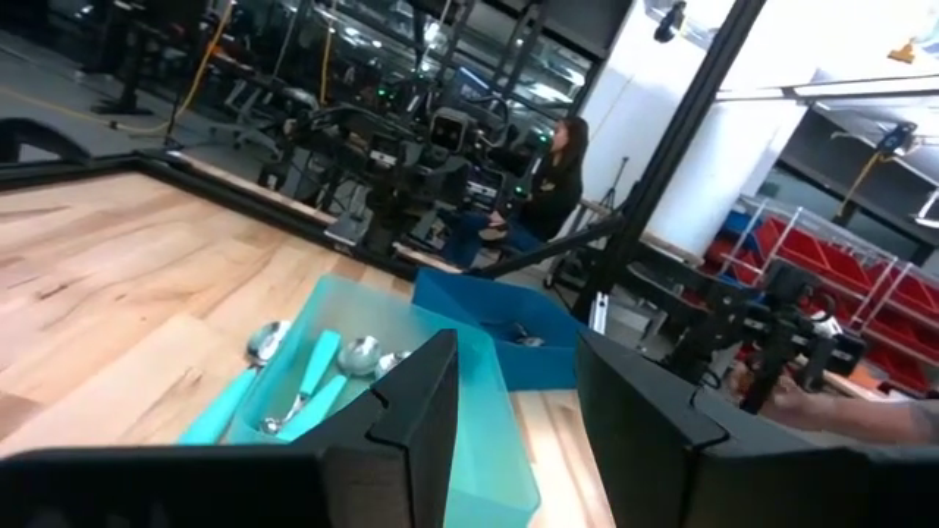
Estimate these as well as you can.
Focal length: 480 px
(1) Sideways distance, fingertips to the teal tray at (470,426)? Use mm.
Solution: 15 mm left
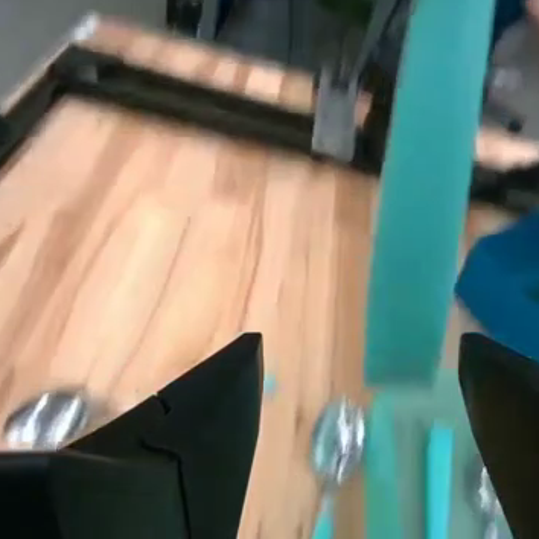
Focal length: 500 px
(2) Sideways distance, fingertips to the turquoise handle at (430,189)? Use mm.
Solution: 13 mm right
